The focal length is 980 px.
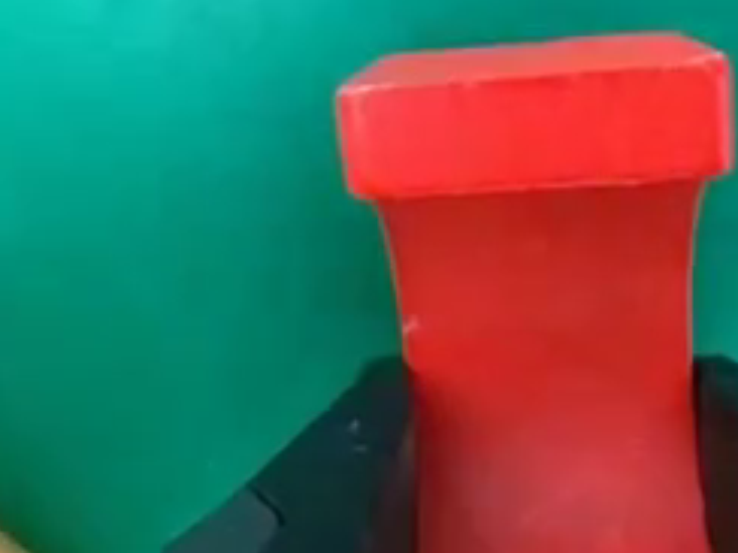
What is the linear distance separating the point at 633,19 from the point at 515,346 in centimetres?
3.5

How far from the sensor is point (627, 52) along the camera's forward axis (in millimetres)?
86

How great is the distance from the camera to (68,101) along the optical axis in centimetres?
10.7

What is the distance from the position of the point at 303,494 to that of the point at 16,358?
58 millimetres

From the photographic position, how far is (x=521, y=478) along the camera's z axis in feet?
0.32

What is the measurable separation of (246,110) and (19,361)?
1.61 inches

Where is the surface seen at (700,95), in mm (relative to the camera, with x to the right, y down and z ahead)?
(28, -15, 79)

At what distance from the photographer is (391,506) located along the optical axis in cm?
7.7

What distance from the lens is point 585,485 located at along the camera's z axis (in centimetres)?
9.6

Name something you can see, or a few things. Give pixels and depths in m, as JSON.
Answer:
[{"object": "red block", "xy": [536, 382], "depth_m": 0.096}]

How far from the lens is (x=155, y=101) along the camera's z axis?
0.346ft

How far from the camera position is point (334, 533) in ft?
0.22

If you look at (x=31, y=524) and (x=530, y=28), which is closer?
(x=530, y=28)

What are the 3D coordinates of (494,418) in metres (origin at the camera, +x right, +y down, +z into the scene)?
(0.013, 0.014, 0.097)

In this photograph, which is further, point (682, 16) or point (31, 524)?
point (31, 524)

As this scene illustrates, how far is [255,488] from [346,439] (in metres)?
0.01

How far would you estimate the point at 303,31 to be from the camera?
101 millimetres
